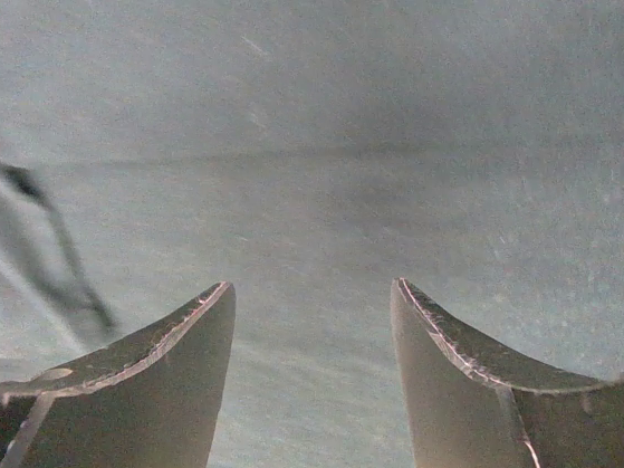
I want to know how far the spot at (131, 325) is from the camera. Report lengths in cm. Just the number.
27.4

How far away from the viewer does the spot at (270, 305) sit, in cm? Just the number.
24.0

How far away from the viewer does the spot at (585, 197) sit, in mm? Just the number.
172

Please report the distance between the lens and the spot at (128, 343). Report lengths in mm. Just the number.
93

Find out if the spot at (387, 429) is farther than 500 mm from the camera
no

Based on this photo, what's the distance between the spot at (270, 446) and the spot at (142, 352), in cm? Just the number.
25.7

